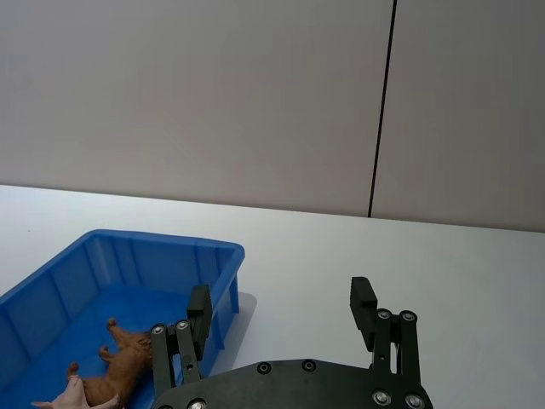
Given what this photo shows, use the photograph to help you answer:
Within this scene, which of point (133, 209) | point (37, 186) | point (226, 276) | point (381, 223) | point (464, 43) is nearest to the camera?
point (226, 276)

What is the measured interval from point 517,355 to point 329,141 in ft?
1.069

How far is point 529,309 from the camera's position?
1.142 ft

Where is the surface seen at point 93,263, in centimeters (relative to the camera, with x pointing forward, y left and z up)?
(36.0, 19.2, -6.4)

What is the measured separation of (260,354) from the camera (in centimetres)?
30.7

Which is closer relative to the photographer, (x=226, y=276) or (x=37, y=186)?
(x=226, y=276)

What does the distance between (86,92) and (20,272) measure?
11.34 inches

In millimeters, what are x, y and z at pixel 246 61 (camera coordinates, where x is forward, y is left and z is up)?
(464, 34, 199)

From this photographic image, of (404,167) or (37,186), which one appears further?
(37,186)

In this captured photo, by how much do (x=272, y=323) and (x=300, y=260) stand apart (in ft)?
0.353

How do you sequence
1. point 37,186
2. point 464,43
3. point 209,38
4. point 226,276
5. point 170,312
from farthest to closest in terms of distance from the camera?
point 37,186, point 209,38, point 464,43, point 170,312, point 226,276

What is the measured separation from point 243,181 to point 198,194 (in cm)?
8.6

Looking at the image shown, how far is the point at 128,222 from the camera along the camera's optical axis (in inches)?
20.31

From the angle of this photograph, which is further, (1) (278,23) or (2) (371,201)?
(2) (371,201)

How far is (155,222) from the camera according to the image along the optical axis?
51.5 cm

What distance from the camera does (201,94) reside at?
49.7 cm

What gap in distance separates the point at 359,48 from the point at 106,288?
42.2 cm

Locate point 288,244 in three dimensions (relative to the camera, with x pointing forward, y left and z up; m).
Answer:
(0.458, -0.023, -0.055)

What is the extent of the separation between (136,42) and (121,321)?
1.260 ft

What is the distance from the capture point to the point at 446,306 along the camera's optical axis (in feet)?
1.164

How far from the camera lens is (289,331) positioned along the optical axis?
32.9cm

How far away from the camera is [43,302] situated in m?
0.302

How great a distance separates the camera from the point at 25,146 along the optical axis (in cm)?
60.4
